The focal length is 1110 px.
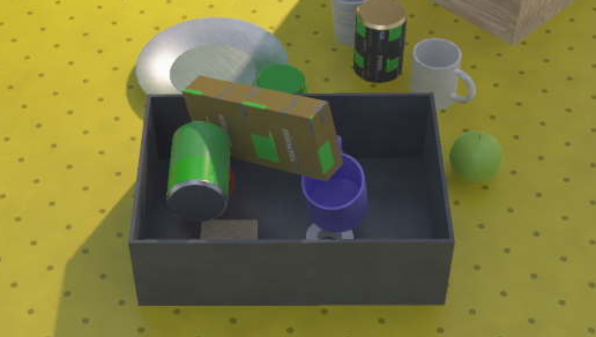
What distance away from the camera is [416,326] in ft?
4.45

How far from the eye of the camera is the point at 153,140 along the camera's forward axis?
1493 mm

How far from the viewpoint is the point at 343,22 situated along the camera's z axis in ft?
5.56

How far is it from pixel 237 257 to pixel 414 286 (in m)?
0.22

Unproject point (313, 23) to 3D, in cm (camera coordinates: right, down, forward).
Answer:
(2.5, -23.1, 176.9)

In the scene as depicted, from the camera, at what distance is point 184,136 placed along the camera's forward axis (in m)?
1.37

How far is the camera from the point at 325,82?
1670 mm

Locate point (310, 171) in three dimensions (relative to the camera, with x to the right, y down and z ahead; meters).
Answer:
(0.015, 0.004, 1.355)

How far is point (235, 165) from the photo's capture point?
1.54 metres

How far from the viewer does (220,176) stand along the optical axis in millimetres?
1333

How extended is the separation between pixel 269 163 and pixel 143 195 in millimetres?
164

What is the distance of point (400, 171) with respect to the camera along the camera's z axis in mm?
1537

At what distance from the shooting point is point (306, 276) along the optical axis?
1.34m

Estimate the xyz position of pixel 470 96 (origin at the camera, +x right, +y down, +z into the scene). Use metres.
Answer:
(0.245, -0.103, 1.588)
